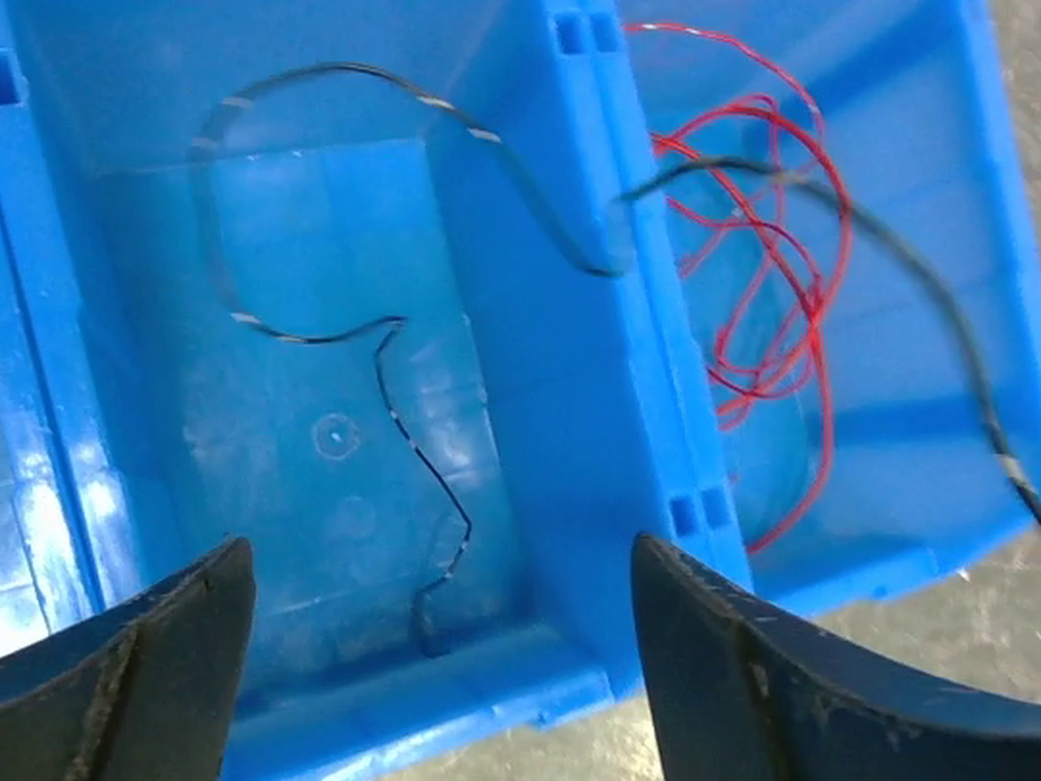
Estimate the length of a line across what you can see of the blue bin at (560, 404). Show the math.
Real size ≈ 16.0 cm
Edges: (56, 430), (674, 276)
Size in pixels = √((674 − 56)² + (430 − 276)²) = 637 px
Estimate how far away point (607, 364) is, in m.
0.217
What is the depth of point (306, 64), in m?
0.227
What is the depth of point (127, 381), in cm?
22.7
